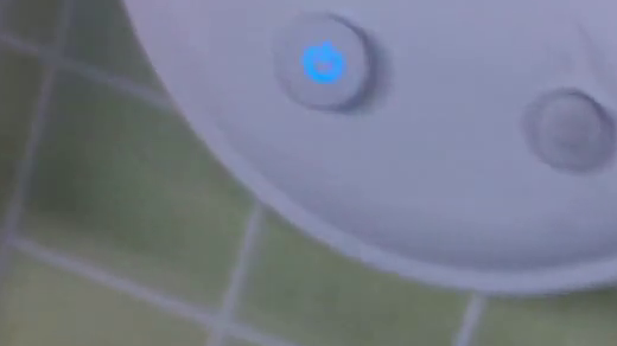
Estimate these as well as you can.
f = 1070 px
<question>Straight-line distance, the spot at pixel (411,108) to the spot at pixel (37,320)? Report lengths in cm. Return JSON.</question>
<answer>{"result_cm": 10.0}</answer>
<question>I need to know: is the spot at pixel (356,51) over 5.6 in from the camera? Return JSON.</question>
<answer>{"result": true}</answer>
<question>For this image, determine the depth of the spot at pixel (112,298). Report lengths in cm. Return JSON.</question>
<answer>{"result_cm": 23.0}</answer>
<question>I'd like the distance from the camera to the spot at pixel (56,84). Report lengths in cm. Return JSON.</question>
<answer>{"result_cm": 22.7}</answer>
